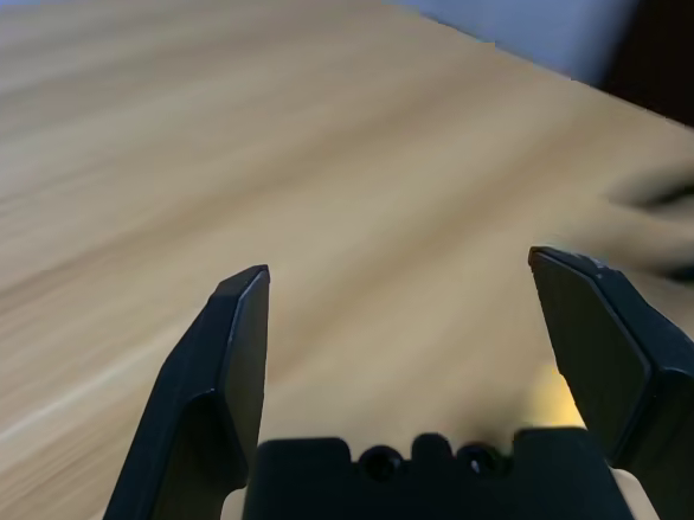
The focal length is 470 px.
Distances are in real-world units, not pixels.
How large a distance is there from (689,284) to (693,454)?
46.6 centimetres

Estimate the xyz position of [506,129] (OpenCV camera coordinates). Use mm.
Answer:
(205, -168, 600)

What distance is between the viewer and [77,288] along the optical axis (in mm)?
388

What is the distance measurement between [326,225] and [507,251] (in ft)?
0.59

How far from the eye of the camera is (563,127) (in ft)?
2.02

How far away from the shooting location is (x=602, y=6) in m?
1.05

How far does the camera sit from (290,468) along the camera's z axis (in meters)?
0.06

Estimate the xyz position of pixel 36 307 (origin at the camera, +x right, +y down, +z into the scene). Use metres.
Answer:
(-0.251, 0.038, 0.373)

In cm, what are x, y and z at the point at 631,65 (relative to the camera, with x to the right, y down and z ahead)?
(65.6, -44.8, 107.0)

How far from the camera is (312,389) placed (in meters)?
0.35

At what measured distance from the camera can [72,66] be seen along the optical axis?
62.1cm

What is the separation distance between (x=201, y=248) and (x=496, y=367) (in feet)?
0.90

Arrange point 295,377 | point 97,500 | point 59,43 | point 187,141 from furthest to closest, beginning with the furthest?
point 59,43 > point 187,141 > point 295,377 > point 97,500

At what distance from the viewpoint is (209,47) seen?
0.68 metres

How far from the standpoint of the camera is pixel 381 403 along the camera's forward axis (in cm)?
34.6

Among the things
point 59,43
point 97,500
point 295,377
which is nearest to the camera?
point 97,500

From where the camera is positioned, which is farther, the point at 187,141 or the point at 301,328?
the point at 187,141

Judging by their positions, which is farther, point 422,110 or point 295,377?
point 422,110

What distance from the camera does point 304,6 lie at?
0.81 m

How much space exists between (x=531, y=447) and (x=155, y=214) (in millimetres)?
447

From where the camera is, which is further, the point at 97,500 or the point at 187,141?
the point at 187,141

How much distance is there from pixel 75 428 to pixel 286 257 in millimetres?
208

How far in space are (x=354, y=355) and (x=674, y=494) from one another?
0.30 metres
